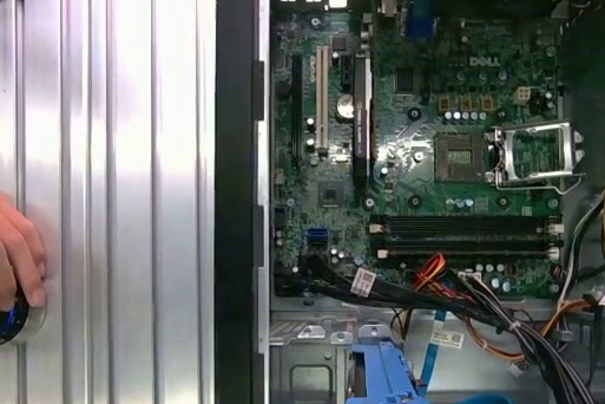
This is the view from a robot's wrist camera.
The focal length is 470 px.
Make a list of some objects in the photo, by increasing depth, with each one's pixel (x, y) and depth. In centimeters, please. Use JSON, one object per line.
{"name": "blue flat cable", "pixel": [432, 351], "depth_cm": 35.6}
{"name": "green motherboard", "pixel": [382, 157], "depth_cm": 39.8}

